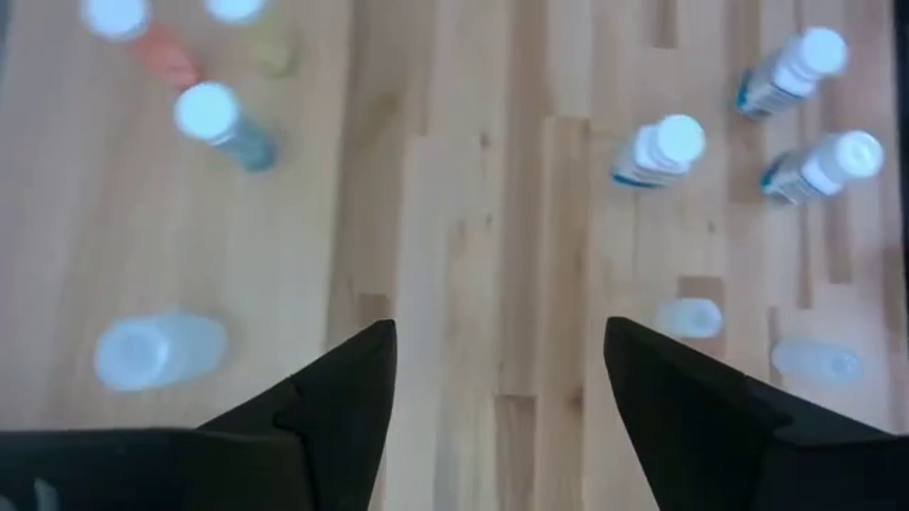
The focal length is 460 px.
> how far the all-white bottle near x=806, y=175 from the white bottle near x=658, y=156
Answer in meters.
0.144 meters
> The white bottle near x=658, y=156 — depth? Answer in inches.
14.3 inches
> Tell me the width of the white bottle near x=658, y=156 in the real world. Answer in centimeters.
5.3 centimeters
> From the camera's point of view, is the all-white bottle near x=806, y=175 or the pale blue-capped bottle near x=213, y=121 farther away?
the all-white bottle
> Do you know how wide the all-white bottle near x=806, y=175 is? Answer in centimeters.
4.4 centimeters
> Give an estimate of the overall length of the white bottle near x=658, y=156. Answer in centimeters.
7.4 centimeters
